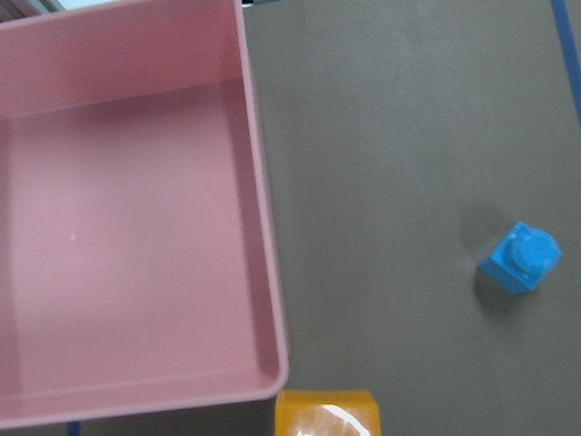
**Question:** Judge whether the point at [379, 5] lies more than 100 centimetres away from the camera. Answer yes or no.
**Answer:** no

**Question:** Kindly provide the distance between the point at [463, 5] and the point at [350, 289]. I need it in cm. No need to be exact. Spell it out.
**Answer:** twenty-four centimetres

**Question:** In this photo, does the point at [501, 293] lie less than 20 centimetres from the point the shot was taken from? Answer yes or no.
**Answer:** no

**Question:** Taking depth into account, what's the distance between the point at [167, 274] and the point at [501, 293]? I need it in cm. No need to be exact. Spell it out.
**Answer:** twenty-four centimetres

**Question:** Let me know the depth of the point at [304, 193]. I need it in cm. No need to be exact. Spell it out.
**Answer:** thirty-nine centimetres

